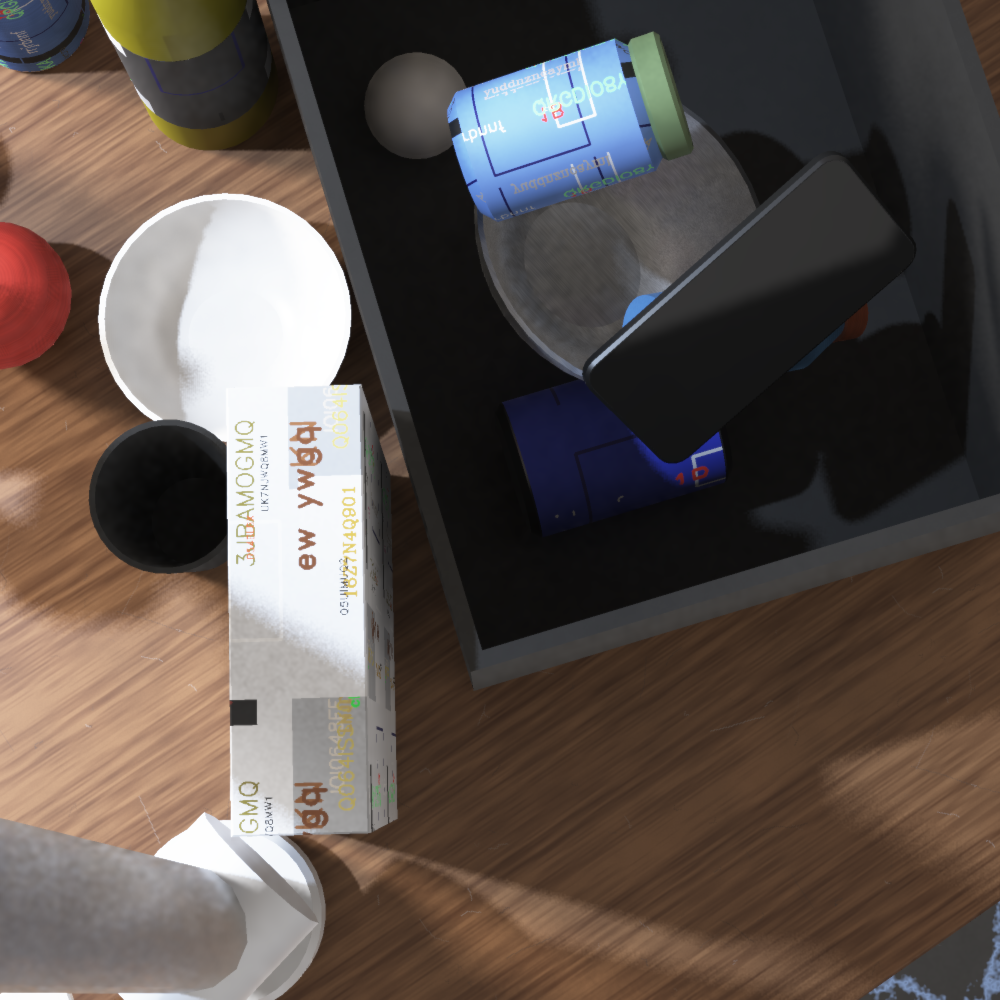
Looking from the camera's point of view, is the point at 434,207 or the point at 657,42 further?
the point at 434,207

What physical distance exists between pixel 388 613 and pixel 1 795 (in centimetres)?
23.6

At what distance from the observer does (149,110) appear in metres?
1.156

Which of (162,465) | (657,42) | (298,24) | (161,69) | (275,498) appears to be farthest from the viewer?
(298,24)

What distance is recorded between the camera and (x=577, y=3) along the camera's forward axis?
1.197m

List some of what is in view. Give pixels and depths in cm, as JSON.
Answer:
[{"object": "can", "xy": [591, 460], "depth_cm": 109.1}, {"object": "cup", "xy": [163, 498], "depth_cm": 115.9}]

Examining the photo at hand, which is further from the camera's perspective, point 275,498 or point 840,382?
point 840,382

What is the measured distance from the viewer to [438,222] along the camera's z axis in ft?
3.873

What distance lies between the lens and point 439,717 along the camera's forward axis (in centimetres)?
114.9

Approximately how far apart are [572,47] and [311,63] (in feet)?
0.477

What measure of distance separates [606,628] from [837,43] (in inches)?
16.20

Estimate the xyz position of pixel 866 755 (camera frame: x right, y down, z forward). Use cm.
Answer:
(19.6, 13.7, 114.8)

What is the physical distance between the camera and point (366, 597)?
0.893 m

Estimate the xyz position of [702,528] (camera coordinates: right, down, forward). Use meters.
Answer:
(0.110, 0.015, 1.160)

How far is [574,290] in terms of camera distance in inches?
43.93

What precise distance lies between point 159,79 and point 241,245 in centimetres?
12.3

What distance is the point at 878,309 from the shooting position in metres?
1.176

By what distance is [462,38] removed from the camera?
119.4 cm
